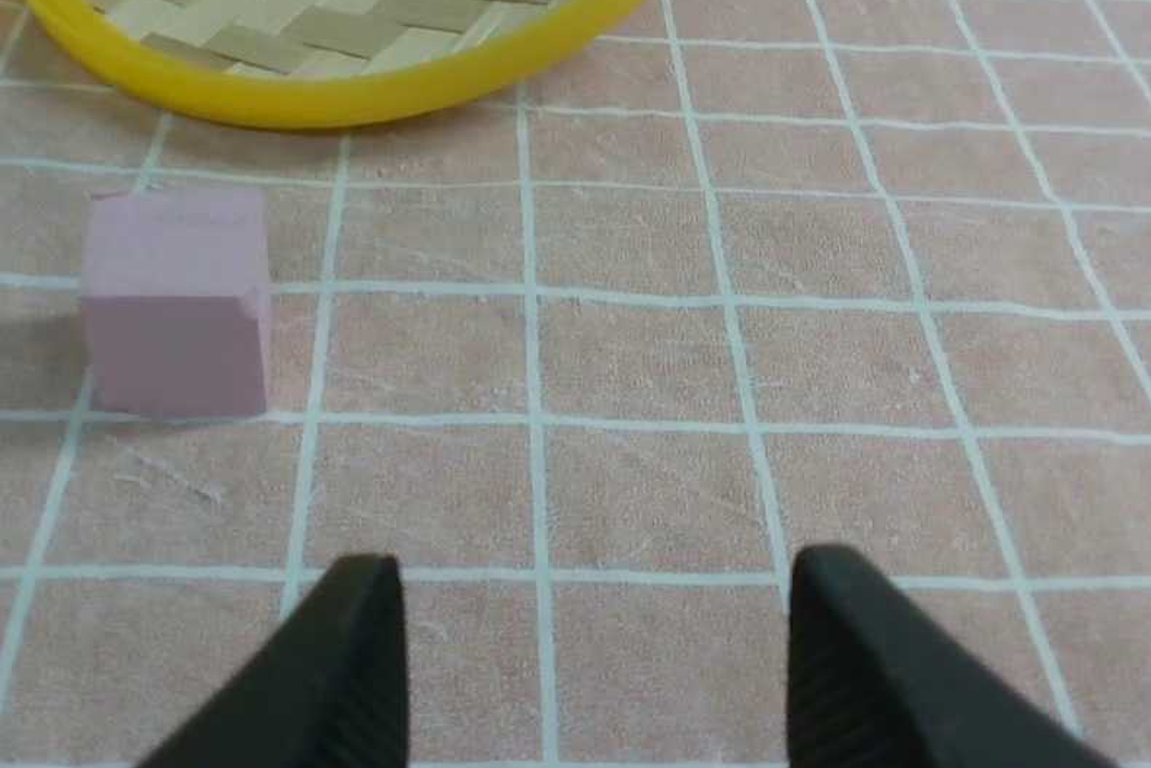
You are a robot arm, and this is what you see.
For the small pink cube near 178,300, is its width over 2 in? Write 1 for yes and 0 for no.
0
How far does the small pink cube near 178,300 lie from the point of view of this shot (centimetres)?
26.1
